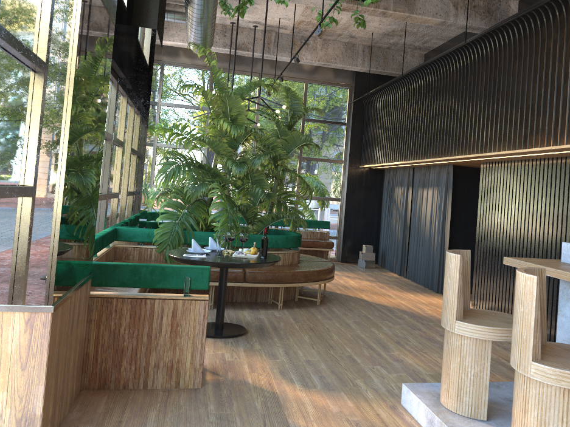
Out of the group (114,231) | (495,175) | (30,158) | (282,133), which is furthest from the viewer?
(282,133)

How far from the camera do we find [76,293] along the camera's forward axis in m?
3.37

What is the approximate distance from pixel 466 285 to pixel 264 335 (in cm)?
238

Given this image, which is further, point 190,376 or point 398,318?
point 398,318

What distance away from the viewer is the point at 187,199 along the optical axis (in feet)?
22.9

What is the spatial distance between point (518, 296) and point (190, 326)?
2257mm

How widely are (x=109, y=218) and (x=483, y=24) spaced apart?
18.5 feet

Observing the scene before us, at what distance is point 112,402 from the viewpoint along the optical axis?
3653 millimetres

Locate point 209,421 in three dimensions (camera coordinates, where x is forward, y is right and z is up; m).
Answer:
(3.43, -0.45, -1.26)

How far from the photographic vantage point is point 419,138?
8281 millimetres

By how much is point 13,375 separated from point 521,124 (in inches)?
200

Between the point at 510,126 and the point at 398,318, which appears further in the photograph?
the point at 398,318

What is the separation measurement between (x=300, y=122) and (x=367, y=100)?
58.0 inches

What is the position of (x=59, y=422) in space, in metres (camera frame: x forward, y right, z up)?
(3.25, -1.25, -1.17)

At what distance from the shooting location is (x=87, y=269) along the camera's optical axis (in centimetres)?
365

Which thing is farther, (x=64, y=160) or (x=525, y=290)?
(x=64, y=160)

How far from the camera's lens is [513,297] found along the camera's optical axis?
255 inches

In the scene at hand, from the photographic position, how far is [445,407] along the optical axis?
3.41 metres

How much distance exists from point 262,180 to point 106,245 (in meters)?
2.24

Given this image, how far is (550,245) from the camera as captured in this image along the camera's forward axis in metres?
5.76

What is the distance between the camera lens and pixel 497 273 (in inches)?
269

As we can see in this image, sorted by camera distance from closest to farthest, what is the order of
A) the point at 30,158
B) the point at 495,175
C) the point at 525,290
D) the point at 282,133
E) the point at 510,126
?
1. the point at 525,290
2. the point at 30,158
3. the point at 510,126
4. the point at 495,175
5. the point at 282,133

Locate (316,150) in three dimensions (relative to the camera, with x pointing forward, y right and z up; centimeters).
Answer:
(714, 41, 84)
